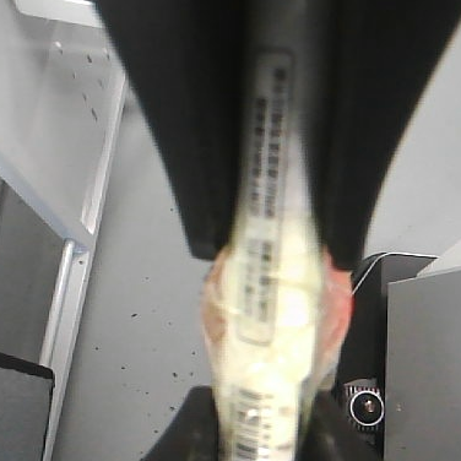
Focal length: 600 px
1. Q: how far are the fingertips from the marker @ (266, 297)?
About 3.8 centimetres straight-line.
